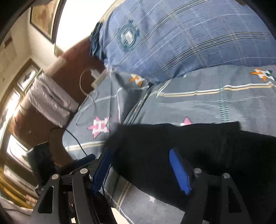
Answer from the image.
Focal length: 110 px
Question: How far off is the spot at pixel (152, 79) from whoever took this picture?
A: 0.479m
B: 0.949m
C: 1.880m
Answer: A

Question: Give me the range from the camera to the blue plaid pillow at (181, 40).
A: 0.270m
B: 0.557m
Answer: A

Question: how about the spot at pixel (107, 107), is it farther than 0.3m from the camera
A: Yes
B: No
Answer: A

